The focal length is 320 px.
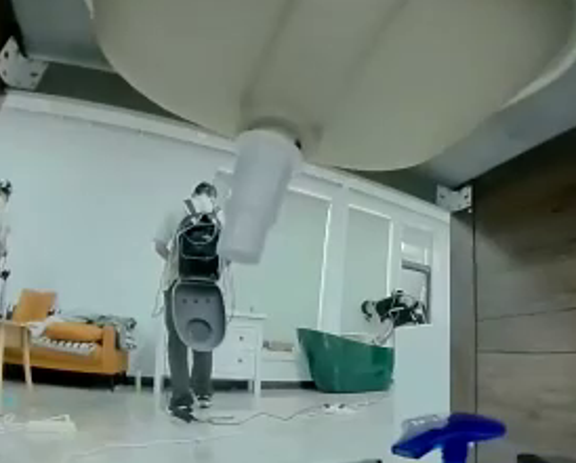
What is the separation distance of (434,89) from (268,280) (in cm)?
405.5

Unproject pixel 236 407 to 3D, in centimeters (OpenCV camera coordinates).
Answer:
(-47.4, 127.8, 233.0)

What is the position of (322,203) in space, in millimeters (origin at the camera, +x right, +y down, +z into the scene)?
(483, -414, 4790)

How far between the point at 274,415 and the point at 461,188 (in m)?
2.025

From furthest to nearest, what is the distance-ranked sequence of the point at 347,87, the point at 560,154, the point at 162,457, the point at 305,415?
the point at 305,415 → the point at 162,457 → the point at 560,154 → the point at 347,87

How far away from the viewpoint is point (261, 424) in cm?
178.6

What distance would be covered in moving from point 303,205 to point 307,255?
723mm

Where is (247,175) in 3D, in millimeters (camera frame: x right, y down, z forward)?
(-29, -39, 247)

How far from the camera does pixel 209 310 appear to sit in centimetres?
217.5

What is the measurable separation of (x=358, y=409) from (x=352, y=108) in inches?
98.13

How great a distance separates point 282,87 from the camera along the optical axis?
0.242 m

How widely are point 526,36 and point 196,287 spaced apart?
7.127ft

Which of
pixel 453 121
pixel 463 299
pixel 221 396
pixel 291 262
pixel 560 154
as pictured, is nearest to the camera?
pixel 453 121

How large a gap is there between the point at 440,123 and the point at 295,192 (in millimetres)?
4452

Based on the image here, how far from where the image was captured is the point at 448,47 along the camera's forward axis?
0.223m

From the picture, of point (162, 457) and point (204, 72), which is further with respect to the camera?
point (162, 457)

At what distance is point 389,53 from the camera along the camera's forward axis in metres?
0.226

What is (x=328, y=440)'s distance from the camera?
1.375 meters

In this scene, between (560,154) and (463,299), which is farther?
(463,299)

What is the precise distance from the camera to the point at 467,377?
429mm

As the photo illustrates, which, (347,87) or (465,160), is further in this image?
(465,160)

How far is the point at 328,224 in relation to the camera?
15.377ft

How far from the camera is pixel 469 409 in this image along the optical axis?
1.335ft
